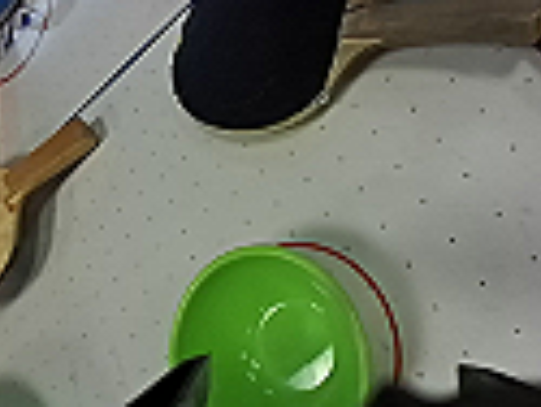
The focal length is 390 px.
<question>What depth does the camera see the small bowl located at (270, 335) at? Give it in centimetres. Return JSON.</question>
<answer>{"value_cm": 24.0}</answer>
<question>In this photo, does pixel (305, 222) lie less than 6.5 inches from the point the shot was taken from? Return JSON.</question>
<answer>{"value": false}</answer>
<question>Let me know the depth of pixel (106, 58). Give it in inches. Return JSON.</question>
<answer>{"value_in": 15.7}</answer>
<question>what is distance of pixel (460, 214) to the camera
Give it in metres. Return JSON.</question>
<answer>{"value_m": 0.205}</answer>
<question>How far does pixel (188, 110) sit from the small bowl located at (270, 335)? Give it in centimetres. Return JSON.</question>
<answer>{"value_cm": 17.9}</answer>
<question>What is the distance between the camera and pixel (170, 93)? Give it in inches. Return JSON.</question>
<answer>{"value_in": 13.3}</answer>
